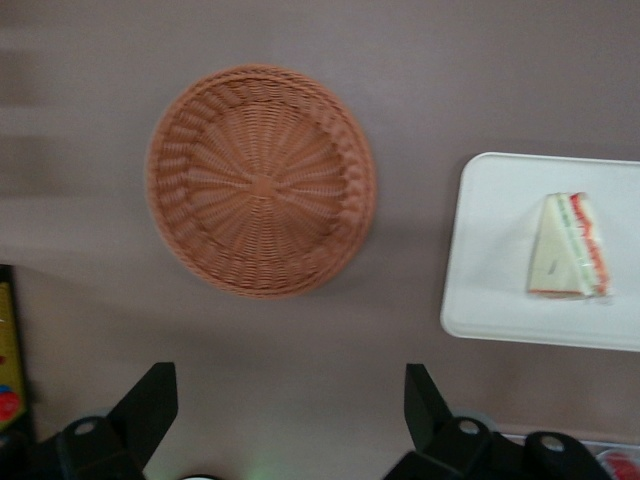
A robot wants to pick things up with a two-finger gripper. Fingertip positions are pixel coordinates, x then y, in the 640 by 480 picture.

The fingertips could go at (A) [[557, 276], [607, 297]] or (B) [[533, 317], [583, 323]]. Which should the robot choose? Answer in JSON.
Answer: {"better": "A", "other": "misses"}

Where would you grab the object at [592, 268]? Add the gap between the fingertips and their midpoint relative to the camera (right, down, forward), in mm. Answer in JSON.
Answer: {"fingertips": [[562, 259], [614, 271]], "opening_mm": 67, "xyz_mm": [331, 26, 480]}

